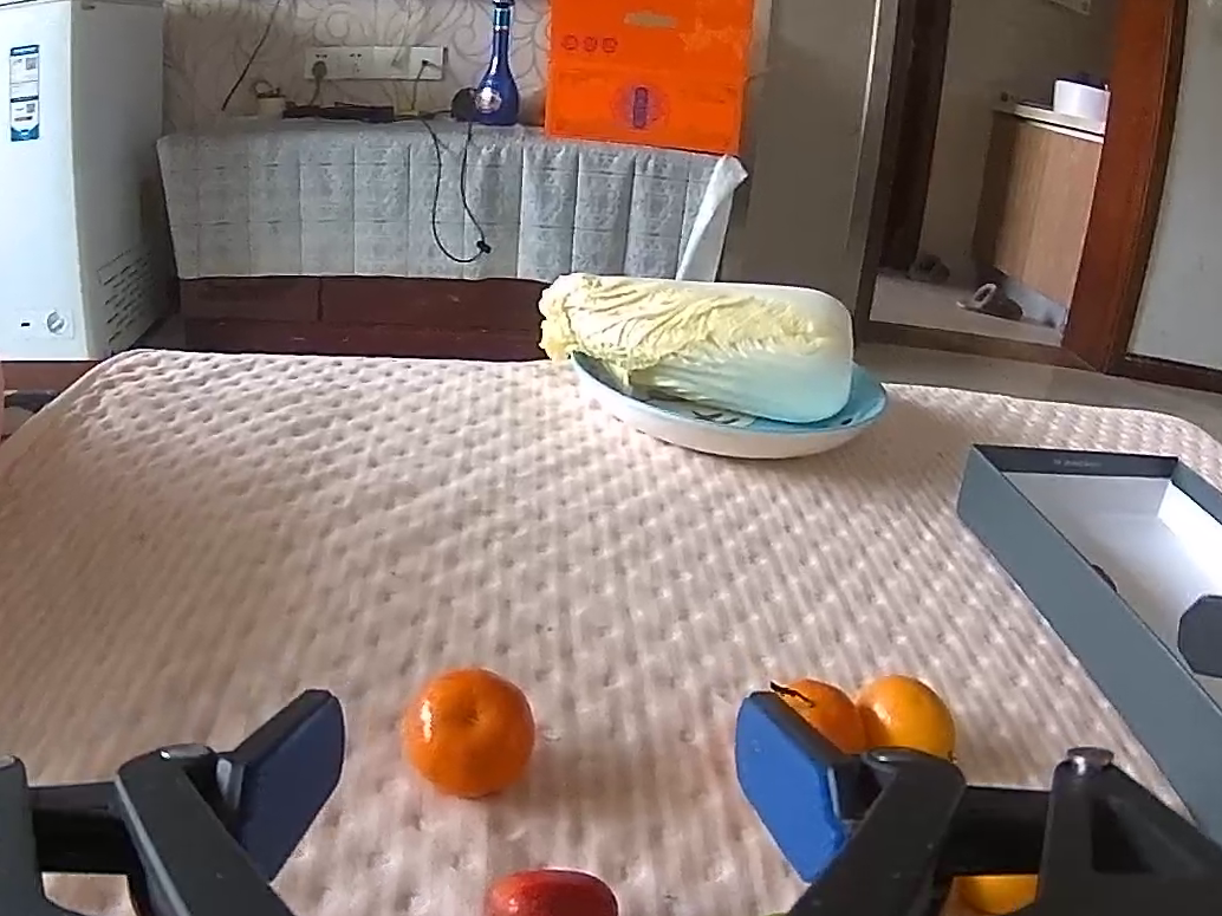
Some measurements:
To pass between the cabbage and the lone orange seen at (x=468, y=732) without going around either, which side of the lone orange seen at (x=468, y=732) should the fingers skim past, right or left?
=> right
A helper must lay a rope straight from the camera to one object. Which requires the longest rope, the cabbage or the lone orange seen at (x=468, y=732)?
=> the cabbage
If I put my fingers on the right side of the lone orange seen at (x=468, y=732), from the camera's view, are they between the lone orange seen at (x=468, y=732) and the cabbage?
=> yes
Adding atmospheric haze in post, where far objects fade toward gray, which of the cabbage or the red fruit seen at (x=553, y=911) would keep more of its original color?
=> the red fruit
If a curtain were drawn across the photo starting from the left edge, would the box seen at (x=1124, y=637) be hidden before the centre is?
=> no
